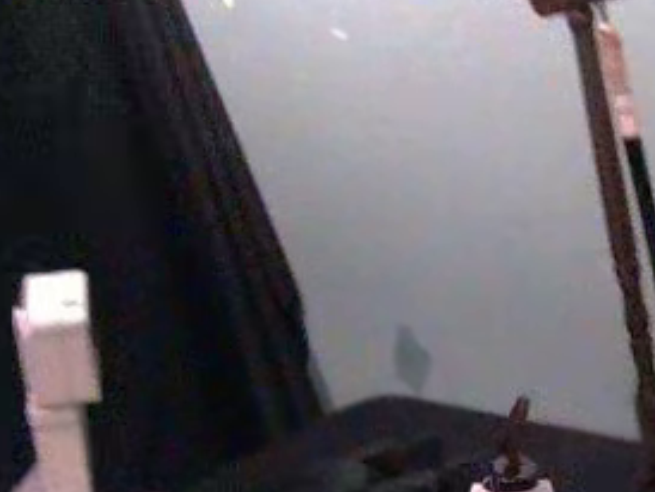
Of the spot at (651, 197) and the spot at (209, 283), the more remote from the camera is the spot at (209, 283).
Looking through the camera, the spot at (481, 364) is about 34.0 inches away.
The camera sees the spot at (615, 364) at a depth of 28.2 inches.
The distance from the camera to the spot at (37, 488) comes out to 16.8 inches.
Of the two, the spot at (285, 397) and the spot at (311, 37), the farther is the spot at (285, 397).
